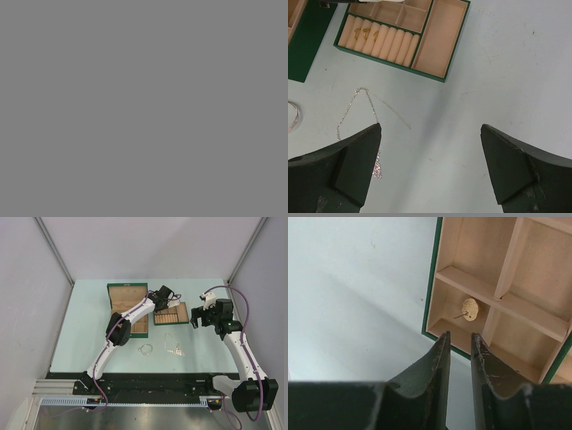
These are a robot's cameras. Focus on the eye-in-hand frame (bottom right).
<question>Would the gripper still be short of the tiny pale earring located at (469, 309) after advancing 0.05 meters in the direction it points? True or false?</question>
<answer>False</answer>
